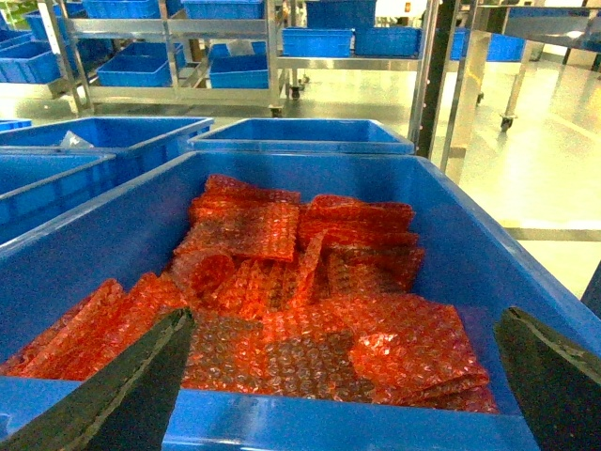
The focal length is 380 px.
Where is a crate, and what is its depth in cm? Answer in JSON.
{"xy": [353, 129], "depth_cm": 98.3}
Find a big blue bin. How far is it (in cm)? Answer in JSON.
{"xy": [122, 235], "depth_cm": 36.3}
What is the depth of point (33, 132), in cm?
81.1
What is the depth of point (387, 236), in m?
0.465
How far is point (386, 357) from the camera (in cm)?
24.8
